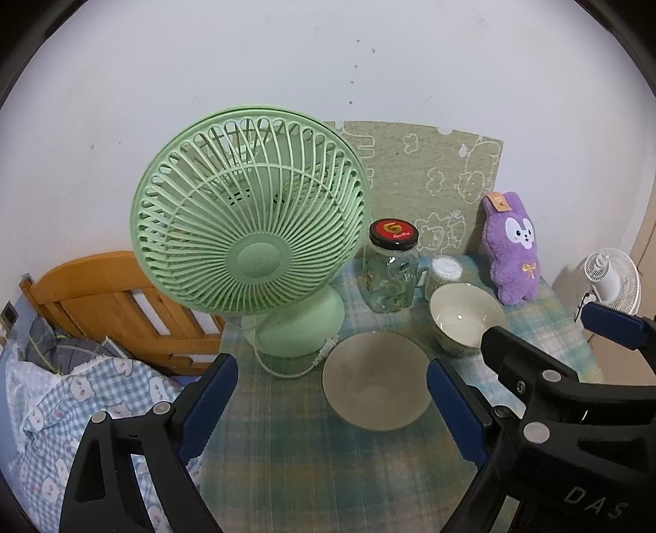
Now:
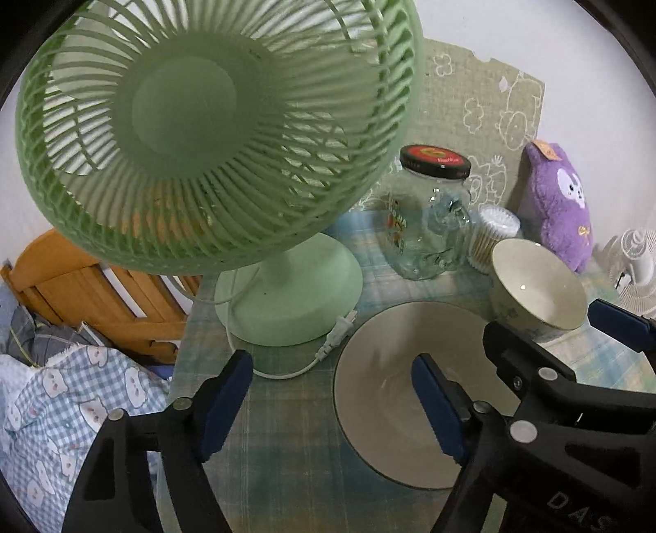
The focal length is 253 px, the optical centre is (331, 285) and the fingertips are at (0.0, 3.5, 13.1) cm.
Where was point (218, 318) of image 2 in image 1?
[245, 338]
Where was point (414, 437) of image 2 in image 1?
[372, 403]
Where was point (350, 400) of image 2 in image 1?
[333, 389]
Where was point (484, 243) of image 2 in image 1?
[434, 286]
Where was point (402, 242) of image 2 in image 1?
[370, 288]
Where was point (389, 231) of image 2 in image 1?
[364, 278]
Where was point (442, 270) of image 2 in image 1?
[399, 307]
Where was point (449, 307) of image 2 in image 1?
[394, 335]
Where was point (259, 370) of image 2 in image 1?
[276, 372]
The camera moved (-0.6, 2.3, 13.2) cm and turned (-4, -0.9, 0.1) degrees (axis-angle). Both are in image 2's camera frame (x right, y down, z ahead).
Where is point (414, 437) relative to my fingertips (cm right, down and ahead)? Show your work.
Same point in image 1: (372, 403)
Lens distortion: too large to triangulate
Estimated depth ≈ 13.8 cm
Right of the camera ≈ 5.5 cm
Down from the camera ≈ 10.0 cm
Offset = (right, down, depth) - fingertips = (5.5, 10.0, 13.8) - (0.0, 3.5, 13.1) = (5.5, 6.5, 0.7) cm
Between the fingers? no
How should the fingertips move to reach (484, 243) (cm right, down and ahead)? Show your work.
Same point in image 1: (434, 286)
Lens distortion: too large to triangulate
Estimated depth ≈ 26.1 cm
Right of the camera ≈ 18.5 cm
Down from the camera ≈ -5.1 cm
Offset = (right, down, depth) - fingertips = (18.5, -5.1, 26.1) - (0.0, 3.5, 13.1) = (18.5, -8.6, 13.0) cm
Between the fingers? no
